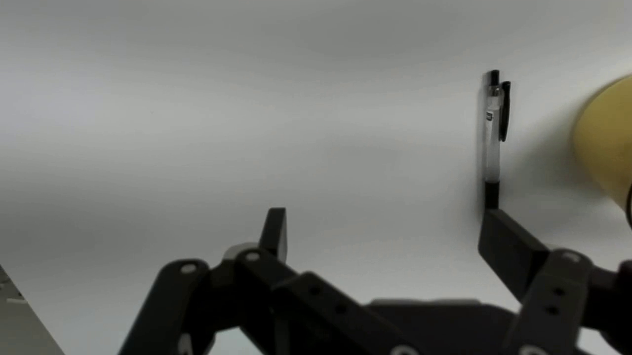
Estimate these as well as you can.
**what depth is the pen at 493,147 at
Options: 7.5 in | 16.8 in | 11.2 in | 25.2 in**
11.2 in

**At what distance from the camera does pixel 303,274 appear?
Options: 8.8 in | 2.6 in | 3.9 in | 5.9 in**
3.9 in

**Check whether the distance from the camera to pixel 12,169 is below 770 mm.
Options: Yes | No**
Yes

